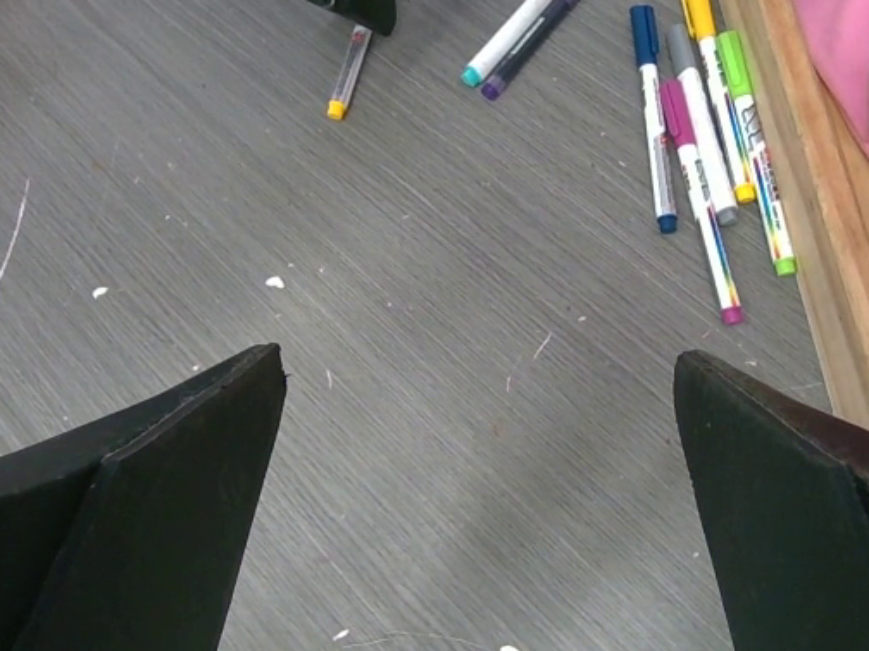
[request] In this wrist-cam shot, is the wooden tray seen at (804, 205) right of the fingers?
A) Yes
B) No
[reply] A
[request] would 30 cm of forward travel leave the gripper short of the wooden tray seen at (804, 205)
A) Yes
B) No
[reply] B
